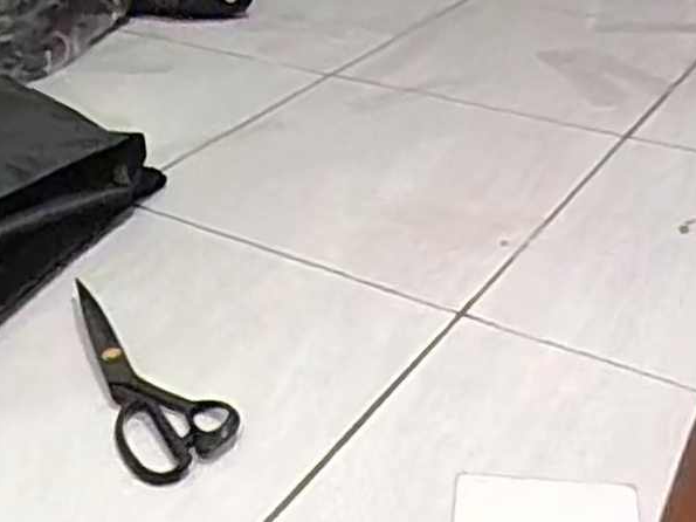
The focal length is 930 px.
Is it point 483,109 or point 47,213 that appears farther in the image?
point 483,109

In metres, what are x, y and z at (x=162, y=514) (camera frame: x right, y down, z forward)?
(-0.115, 0.157, 0.575)

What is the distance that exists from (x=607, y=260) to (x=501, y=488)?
306 mm

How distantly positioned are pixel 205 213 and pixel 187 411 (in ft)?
0.94

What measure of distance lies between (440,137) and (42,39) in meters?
0.54

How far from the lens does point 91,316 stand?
2.427ft

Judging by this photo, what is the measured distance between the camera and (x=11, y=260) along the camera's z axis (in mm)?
814

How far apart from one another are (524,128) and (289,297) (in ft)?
1.44

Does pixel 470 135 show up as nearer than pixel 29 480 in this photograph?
No

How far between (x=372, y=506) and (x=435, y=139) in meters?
0.57

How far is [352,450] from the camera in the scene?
24.58 inches

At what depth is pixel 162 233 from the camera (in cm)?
87.2

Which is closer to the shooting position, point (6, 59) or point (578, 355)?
point (578, 355)

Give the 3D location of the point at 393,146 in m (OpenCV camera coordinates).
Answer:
(0.051, -0.129, 1.045)

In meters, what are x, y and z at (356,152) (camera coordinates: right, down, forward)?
(0.009, -0.120, 1.030)

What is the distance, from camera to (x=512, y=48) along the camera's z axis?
1.30m

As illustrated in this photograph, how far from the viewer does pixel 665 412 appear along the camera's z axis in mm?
649

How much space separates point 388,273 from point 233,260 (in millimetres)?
140

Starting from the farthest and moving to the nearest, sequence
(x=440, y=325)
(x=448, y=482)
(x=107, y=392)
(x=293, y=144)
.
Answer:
1. (x=293, y=144)
2. (x=440, y=325)
3. (x=107, y=392)
4. (x=448, y=482)

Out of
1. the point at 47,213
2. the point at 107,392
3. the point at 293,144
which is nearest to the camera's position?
the point at 107,392

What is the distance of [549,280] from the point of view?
795 millimetres

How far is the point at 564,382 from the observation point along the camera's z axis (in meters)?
0.69

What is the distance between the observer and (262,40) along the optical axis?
4.255 feet
